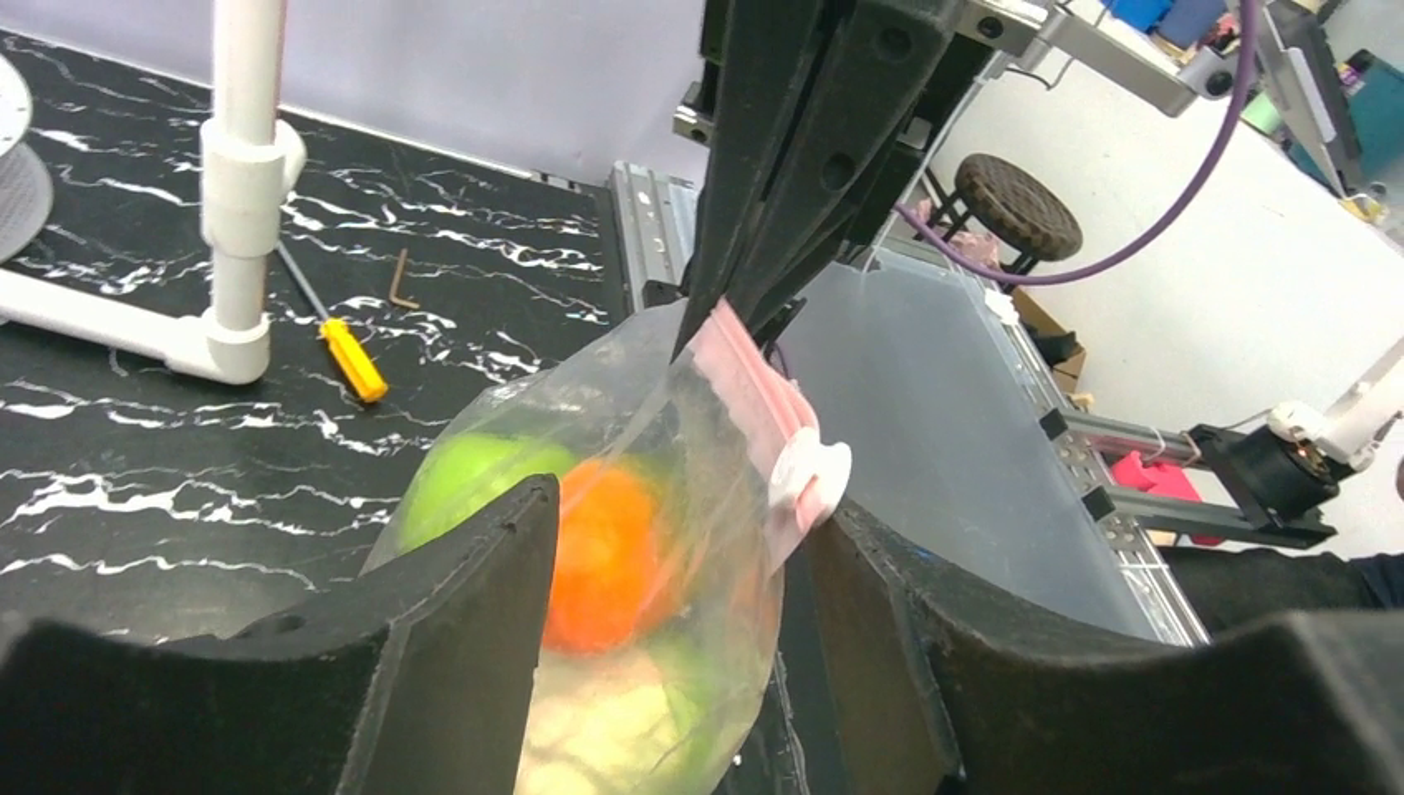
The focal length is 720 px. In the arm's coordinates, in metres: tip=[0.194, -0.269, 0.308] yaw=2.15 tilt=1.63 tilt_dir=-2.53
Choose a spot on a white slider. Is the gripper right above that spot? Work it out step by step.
White slider: pixel (808, 474)
Spot straight below the gripper: below the image
Offset right in the image ≈ 0.016 m
Offset up in the image ≈ -0.009 m (as if seen from straight overhead; perspective puts the point's pixel above the landing spot)
Image right, in the arm's axes = (cos(yaw), sin(yaw)) = (cos(2.15), sin(2.15)) = (-0.547, 0.837)
Image up, in the arm's axes = (-sin(yaw), cos(yaw)) = (-0.837, -0.547)
Move = offset right * image right + offset up * image up = 0.016 * (-0.547, 0.837) + (-0.009) * (-0.837, -0.547) = (-0.001, 0.018) m
Target = tip + move = (0.194, -0.269) + (-0.001, 0.018) = (0.193, -0.251) m
Length of the move = sqrt((-0.001)^2 + 0.018^2) = 0.018 m
Lined up (within 0.02 m)? 0.018 < 0.02, so yes
